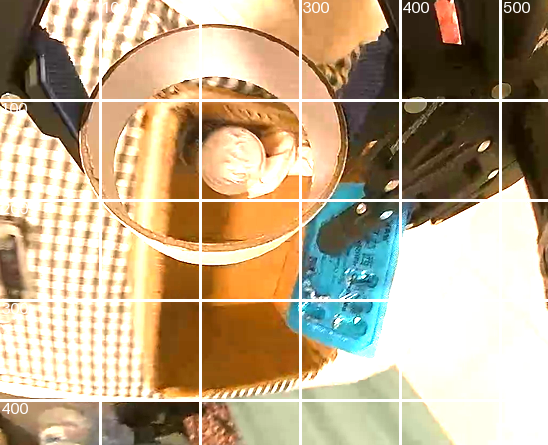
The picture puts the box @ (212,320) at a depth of 41.0 centimeters.
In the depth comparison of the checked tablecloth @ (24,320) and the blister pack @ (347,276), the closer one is the blister pack.
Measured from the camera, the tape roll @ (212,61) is 11.7 centimeters away.
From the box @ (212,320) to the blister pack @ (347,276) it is 25.2 centimeters.
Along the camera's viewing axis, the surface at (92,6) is 22.5 centimeters out.
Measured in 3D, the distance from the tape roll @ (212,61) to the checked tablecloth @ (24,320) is 39.6 centimeters.
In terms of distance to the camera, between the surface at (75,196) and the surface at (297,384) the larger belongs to the surface at (297,384).
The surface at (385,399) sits 85.5 centimeters from the camera.
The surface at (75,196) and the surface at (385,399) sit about 96.0 centimeters from each other.
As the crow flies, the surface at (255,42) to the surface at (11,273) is 35.1 centimeters.
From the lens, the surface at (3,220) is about 26.3 centimeters away.
